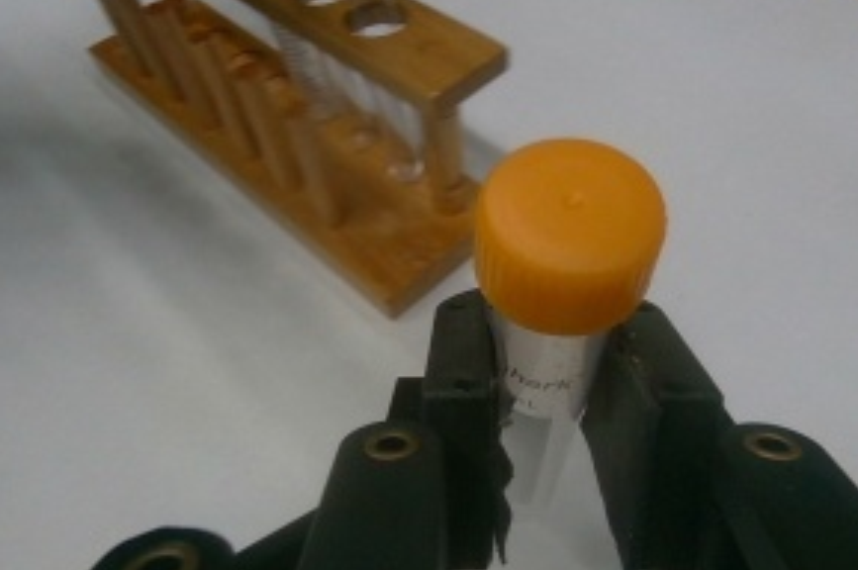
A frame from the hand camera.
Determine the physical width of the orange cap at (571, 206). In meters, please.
I'd put it at 0.016m.
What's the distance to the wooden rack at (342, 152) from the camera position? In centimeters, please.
Somewhere near 28.5cm.
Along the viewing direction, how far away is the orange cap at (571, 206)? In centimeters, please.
5.6cm, roughly.
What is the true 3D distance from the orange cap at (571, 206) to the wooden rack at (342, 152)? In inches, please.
I get 9.7in.
